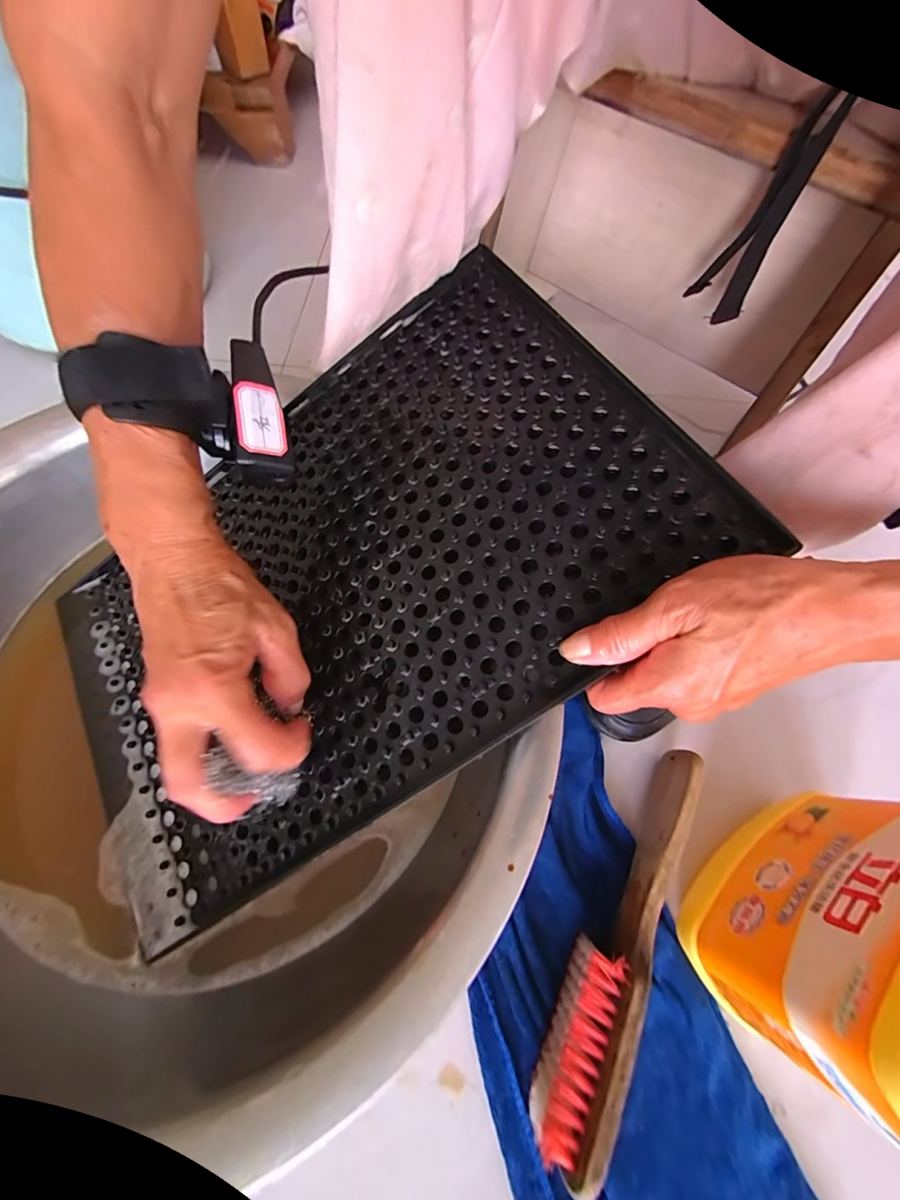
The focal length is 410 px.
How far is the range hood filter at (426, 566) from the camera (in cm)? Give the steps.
Edge pixels: (141, 959), (788, 533)
Actual size parallel to the image plane ≈ 48.0 cm
Size in the image = √((788 - 141)² + (959 - 533)²) = 775 px
Depth = focal length × actual size / size in the image = 410 × 48.0 / 775 = 25.4 cm
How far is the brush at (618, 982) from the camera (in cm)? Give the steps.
Edge pixels: (680, 751), (573, 1199)
Actual size parallel to the image plane ≈ 29.2 cm
Size in the image = √((680 - 573)² + (1199 - 751)²) = 461 px
Depth = focal length × actual size / size in the image = 410 × 29.2 / 461 = 26.0 cm
